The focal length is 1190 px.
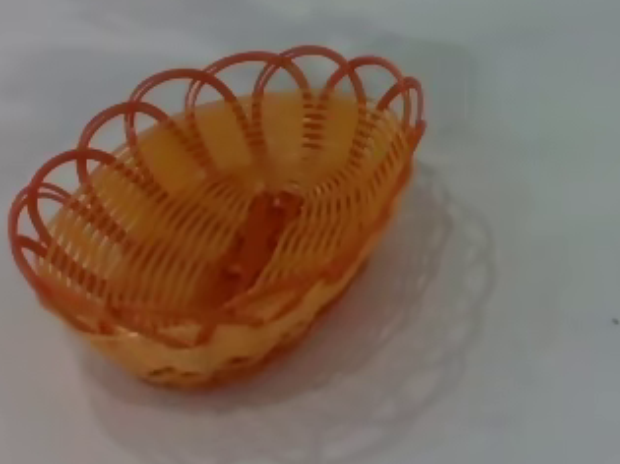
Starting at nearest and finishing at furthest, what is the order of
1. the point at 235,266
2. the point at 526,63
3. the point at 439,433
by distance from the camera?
the point at 439,433 → the point at 235,266 → the point at 526,63

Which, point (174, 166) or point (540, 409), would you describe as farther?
point (174, 166)

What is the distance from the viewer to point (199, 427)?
0.354 meters

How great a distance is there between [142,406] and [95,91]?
236 mm

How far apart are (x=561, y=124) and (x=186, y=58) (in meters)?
0.196

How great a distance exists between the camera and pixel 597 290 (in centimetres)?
39.4

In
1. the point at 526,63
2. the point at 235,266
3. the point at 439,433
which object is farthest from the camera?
the point at 526,63

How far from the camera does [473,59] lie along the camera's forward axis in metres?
0.559

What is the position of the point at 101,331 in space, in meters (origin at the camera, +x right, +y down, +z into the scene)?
(-0.061, 0.029, 0.355)

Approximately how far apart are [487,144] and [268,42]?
0.157 metres

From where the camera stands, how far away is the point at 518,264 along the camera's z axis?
0.410m

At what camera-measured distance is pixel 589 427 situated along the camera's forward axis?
0.339 meters

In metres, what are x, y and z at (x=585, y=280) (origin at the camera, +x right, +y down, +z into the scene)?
(0.092, 0.016, 0.399)

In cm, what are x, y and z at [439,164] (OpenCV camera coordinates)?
(5.2, -2.7, 47.5)

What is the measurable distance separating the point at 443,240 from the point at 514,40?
0.608 feet

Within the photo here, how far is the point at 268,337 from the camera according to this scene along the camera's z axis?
1.175 ft

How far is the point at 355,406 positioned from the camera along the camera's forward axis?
35.5cm

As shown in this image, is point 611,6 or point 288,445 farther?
point 611,6

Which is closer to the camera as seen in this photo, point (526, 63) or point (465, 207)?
point (465, 207)

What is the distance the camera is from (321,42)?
0.592 metres

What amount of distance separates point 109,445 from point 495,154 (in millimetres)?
205

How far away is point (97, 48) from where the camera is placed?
607mm

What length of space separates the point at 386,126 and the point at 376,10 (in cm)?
20.8
